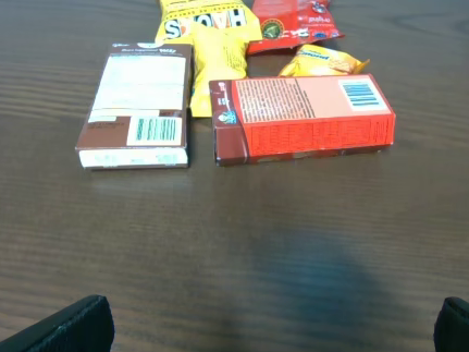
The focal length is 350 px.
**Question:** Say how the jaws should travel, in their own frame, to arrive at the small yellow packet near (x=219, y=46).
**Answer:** 4.9 centimeters to the left, 4.8 centimeters up, 28.4 centimeters forward

